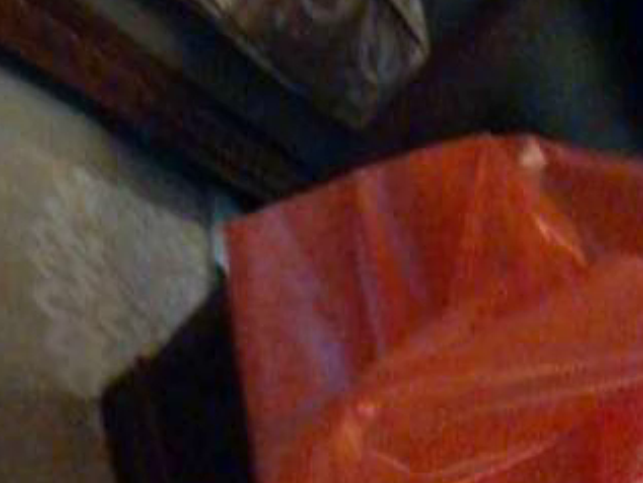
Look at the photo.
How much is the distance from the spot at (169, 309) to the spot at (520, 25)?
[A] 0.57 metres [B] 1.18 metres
[A] 0.57 metres
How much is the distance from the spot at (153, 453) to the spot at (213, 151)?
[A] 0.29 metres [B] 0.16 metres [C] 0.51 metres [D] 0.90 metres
[C] 0.51 metres
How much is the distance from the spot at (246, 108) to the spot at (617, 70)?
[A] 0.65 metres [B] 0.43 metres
[A] 0.65 metres
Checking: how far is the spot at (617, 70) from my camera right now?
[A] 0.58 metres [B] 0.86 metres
[A] 0.58 metres
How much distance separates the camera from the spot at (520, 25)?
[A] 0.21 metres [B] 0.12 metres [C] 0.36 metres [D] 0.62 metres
[D] 0.62 metres
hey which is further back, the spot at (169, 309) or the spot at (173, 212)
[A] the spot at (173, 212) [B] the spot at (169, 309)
[A] the spot at (173, 212)
